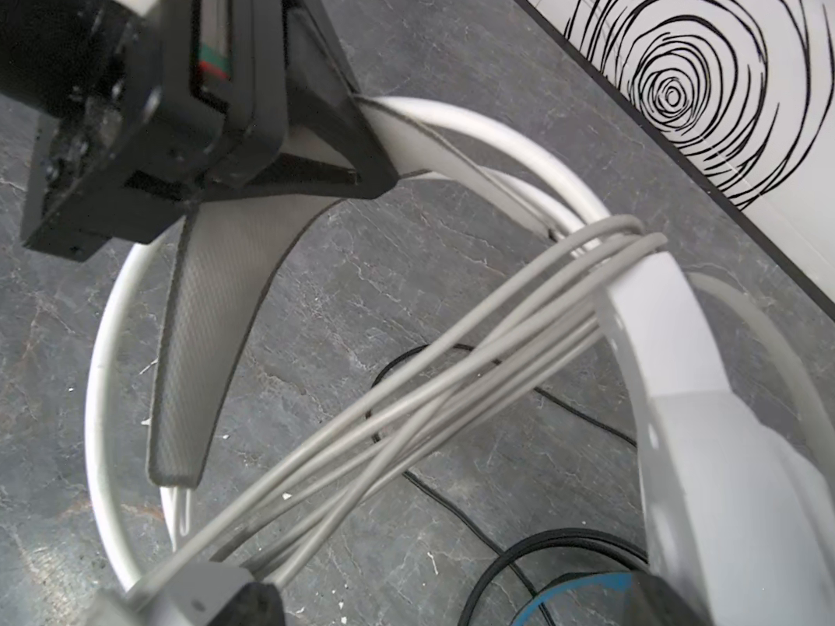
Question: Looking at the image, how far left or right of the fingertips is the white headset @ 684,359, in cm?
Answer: right: 5

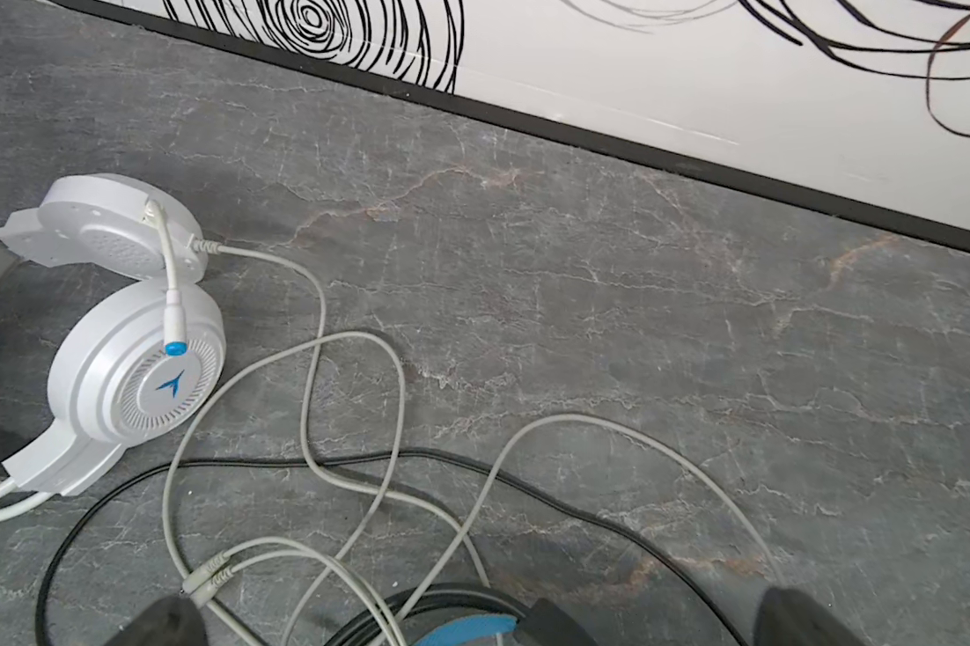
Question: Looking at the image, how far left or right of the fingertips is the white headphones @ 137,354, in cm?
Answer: left: 17

